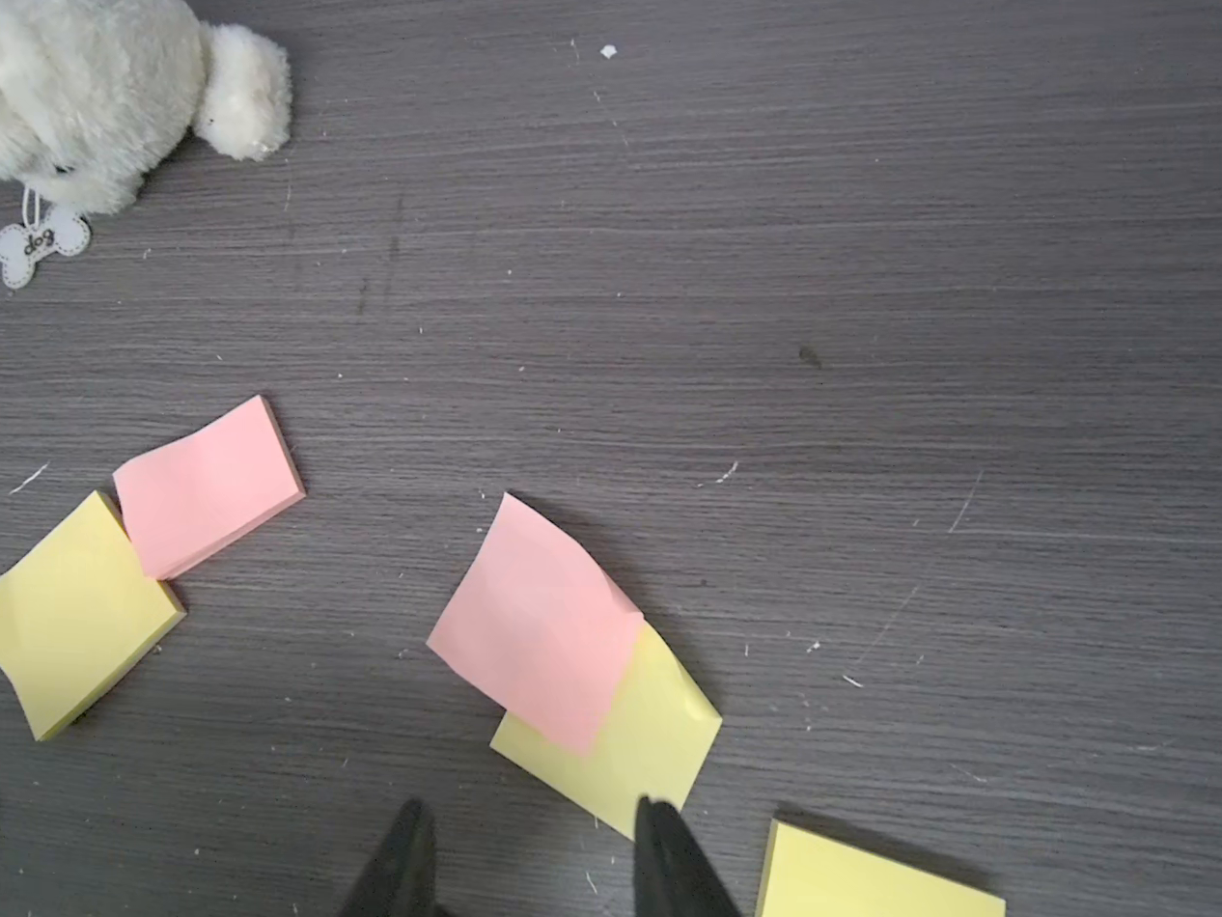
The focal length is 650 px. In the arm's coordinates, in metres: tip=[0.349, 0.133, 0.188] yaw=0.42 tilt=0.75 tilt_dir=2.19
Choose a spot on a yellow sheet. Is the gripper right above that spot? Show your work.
Yellow sheet: at (660, 727)
Spot straight below the gripper: (627, 724)
Gap right in the picture ≈ 0.013 m
Gap up in the picture ≈ -0.001 m
Picture right, in the arm's axes = (cos(yaw), sin(yaw)) = (cos(0.42), sin(0.42)) = (0.913, 0.408)
Picture up, in the arm's axes = (-sin(yaw), cos(yaw)) = (-0.408, 0.913)
Move = gap right · picture right + gap up · picture up = 0.013 · (0.913, 0.408) + (-0.001) · (-0.408, 0.913) = (0.012, 0.004) m
Target = tip + move = (0.349, 0.133) + (0.012, 0.004) = (0.361, 0.137) m
Length of the move = √(0.012² + 0.004²) = 0.013 m
Lined up (within 0.02 m)? 0.013 < 0.02, so yes
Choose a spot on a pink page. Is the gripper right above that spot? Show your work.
Pink page: at (538, 626)
Spot straight below the gripper: (627, 724)
Gap right in the picture ≈ -0.034 m
Gap up in the picture ≈ 0.034 m
Picture right, in the arm's axes = (cos(yaw), sin(yaw)) = (cos(0.42), sin(0.42)) = (0.913, 0.408)
Picture up, in the arm's axes = (-sin(yaw), cos(yaw)) = (-0.408, 0.913)
Move = gap right · picture right + gap up · picture up = -0.034 · (0.913, 0.408) + 0.034 · (-0.408, 0.913) = (-0.045, 0.017) m
Target = tip + move = (0.349, 0.133) + (-0.045, 0.017) = (0.304, 0.150) m
Length of the move = √((-0.045)² + 0.017²) = 0.048 m
Lined up (within 0.02 m)? 0.048 ≥ 0.02, so no
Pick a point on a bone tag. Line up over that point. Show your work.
Bone tag: at (62, 232)
Spot straight below the gripper: (627, 724)
Gap right in the picture ≈ -0.300 m
Gap up in the picture ≈ 0.230 m
Picture right, in the arm's axes = (cos(yaw), sin(yaw)) = (cos(0.42), sin(0.42)) = (0.913, 0.408)
Picture up, in the arm's axes = (-sin(yaw), cos(yaw)) = (-0.408, 0.913)
Move = gap right · picture right + gap up · picture up = -0.300 · (0.913, 0.408) + 0.230 · (-0.408, 0.913) = (-0.368, 0.088) m
Target = tip + move = (0.349, 0.133) + (-0.368, 0.088) = (-0.019, 0.221) m
Length of the move = √((-0.368)² + 0.088²) = 0.378 m
Lined up to begin with (within 0.02 m)? 0.378 ≥ 0.02, so no
